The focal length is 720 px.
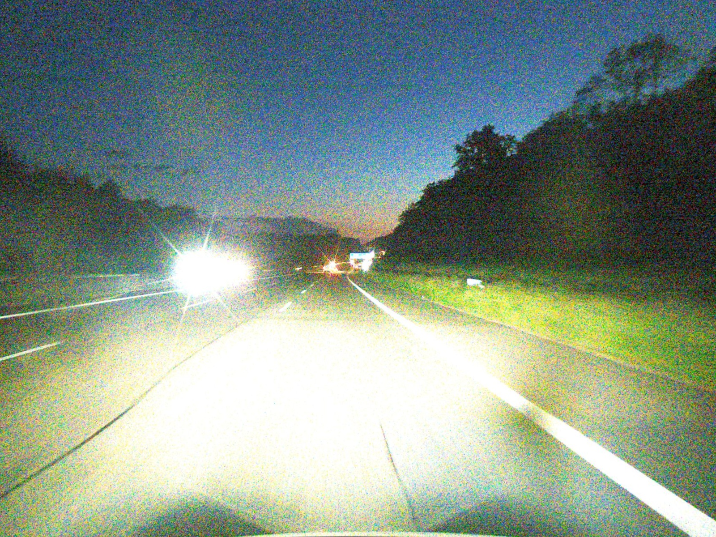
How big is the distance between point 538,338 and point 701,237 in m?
6.43

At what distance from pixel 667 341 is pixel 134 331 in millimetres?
11256

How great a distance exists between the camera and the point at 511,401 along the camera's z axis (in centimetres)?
869

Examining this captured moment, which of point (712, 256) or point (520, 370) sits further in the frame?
point (712, 256)

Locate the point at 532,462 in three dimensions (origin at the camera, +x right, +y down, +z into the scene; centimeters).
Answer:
(143, 151, 594)

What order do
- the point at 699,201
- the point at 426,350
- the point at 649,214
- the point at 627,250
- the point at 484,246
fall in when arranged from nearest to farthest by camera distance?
1. the point at 426,350
2. the point at 699,201
3. the point at 649,214
4. the point at 627,250
5. the point at 484,246

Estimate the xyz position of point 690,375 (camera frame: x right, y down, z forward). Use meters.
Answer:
(4.80, 1.48, 10.53)

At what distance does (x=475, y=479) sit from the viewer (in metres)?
5.42

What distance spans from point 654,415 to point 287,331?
10624 millimetres

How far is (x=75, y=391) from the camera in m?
8.78

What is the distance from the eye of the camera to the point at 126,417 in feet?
23.9

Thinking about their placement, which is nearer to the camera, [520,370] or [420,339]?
[520,370]

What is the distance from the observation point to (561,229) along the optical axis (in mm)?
34151

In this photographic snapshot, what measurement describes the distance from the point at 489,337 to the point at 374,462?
1170 cm

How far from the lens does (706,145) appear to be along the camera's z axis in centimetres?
1859

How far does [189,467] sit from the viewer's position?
5.59m

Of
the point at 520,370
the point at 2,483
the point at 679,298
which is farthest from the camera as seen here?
the point at 679,298

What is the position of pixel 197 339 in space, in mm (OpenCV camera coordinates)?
(-3374, 1431, 15109)

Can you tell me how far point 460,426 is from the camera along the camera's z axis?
7.21 m

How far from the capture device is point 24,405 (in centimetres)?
780

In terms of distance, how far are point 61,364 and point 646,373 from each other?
9.06m

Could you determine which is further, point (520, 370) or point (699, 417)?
point (520, 370)

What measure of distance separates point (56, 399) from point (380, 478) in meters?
4.62
